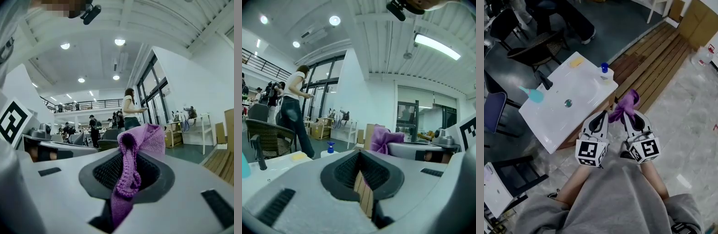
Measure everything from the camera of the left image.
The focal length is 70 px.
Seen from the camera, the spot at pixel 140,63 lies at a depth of 3897 mm.
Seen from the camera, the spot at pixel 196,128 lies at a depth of 1086 mm.
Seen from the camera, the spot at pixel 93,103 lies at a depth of 6201 mm.
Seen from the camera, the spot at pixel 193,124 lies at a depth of 1113 mm.
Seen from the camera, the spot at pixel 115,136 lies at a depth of 1764 mm.
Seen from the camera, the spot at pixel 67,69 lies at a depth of 4113 mm.
